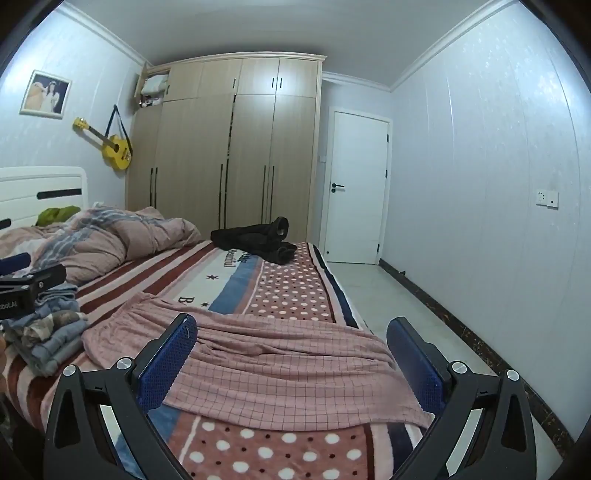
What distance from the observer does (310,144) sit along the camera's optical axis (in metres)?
2.06

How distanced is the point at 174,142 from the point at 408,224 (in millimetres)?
2670

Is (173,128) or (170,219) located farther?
(173,128)

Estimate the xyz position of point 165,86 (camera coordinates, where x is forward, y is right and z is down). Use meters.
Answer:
(1.766, -1.411, -1.865)

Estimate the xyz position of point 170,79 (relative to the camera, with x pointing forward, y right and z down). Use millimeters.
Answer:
(1757, -1363, -1960)

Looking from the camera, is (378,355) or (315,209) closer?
(378,355)

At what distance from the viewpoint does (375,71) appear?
2.03 meters

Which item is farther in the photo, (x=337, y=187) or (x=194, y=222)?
(x=337, y=187)

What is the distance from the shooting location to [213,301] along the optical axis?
2.159 ft

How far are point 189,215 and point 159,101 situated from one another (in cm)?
144.8

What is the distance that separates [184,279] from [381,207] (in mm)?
2651

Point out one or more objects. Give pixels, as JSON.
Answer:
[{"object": "floor", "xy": [406, 314]}]

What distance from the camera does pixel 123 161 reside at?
6.107 ft

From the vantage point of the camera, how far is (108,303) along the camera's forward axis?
53.9cm

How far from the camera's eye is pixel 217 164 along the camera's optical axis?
6.771ft

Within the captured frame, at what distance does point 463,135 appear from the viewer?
1236 mm

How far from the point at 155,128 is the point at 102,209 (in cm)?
162.3

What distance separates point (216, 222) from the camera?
221.1 cm
